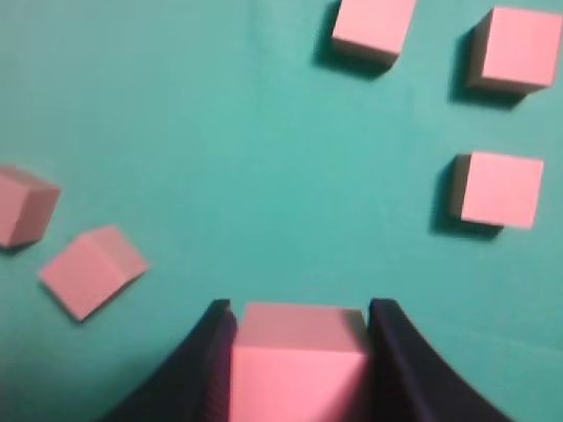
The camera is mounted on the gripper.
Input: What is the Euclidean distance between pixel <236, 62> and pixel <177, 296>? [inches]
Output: 5 in
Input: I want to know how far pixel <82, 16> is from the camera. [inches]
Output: 10 in
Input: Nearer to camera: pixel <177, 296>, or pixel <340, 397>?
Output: pixel <340, 397>
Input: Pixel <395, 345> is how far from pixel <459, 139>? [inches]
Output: 7 in
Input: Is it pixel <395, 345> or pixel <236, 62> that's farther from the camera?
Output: pixel <236, 62>
